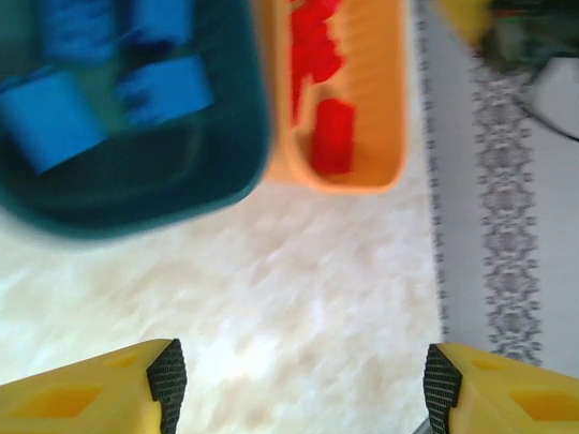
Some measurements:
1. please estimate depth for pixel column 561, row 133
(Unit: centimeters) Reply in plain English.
The depth of pixel column 561, row 133 is 52 cm.
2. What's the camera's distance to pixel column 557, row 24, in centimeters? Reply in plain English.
Pixel column 557, row 24 has a depth from the camera of 19 cm.
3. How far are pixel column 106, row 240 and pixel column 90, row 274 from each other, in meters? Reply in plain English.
Measured point to point, pixel column 106, row 240 and pixel column 90, row 274 are 0.07 m apart.
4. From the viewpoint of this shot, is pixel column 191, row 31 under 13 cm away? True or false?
False.
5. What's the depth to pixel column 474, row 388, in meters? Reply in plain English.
The z-distance from the camera to pixel column 474, row 388 is 0.07 m.
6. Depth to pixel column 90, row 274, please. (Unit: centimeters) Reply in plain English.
Pixel column 90, row 274 is at a depth of 25 cm.
